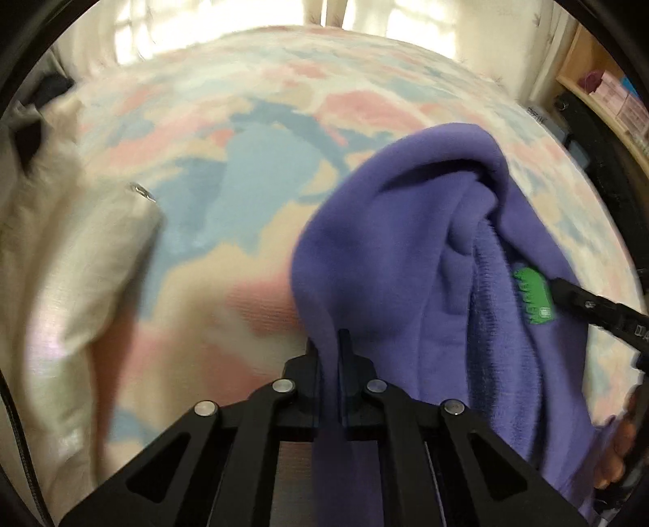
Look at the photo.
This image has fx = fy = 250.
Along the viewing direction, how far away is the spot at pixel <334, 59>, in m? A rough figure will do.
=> Approx. 0.29 m.
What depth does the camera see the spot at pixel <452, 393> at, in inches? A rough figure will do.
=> Approx. 4 in.
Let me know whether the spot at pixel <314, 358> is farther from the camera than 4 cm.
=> Yes.
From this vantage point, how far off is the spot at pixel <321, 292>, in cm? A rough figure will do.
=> Approx. 10 cm.
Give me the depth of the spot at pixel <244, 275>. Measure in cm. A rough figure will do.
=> Approx. 13 cm.
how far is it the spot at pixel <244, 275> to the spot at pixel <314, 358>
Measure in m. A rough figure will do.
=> Approx. 0.06 m.
